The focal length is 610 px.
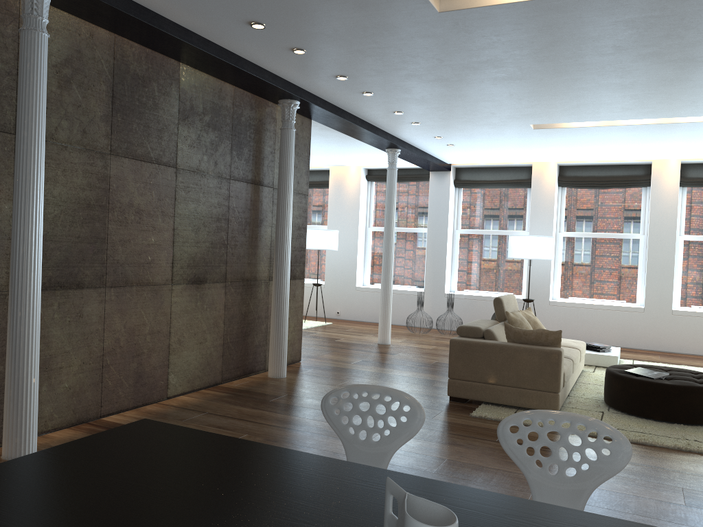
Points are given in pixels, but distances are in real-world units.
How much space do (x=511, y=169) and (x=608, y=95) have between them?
4.91 meters

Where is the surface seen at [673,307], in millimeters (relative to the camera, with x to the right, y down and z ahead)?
(5184, 701, 9792)

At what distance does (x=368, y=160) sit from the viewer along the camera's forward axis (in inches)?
431

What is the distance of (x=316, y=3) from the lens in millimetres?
4058

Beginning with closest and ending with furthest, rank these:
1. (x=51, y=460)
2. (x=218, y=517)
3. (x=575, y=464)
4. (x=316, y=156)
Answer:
1. (x=218, y=517)
2. (x=51, y=460)
3. (x=575, y=464)
4. (x=316, y=156)

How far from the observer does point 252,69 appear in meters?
5.43

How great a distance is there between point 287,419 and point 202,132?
8.73ft

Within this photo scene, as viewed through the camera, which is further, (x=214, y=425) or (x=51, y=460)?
(x=214, y=425)

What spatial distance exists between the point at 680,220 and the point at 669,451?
21.0 feet

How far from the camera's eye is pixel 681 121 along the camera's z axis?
274 inches

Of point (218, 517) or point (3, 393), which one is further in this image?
point (3, 393)

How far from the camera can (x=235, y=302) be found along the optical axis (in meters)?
6.08

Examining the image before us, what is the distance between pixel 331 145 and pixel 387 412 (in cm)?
765

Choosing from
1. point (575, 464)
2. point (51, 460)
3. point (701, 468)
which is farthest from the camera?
point (701, 468)

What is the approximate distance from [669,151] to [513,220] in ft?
9.45

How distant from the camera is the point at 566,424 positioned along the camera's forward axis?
16.4ft

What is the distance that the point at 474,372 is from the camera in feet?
18.3

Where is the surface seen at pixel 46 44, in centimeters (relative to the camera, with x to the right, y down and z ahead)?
(-187, -134, 373)

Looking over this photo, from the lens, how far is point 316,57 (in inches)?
205

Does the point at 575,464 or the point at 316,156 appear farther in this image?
the point at 316,156

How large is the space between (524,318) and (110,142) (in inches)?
171

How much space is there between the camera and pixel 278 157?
21.9 ft

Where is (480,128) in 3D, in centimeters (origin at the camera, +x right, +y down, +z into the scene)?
(165, -172, 776)
